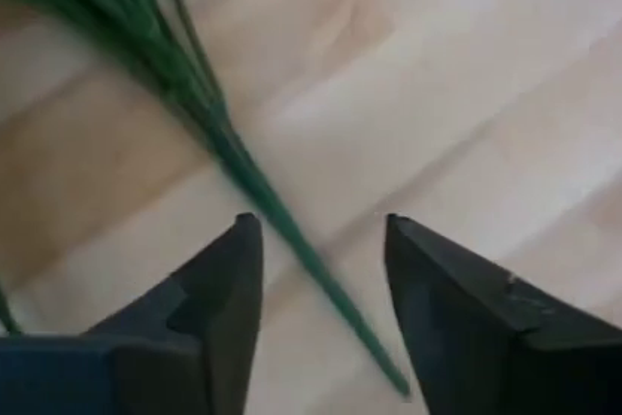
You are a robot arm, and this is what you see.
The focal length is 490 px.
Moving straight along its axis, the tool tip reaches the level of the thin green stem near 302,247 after 41 mm.
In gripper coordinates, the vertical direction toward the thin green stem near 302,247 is down.
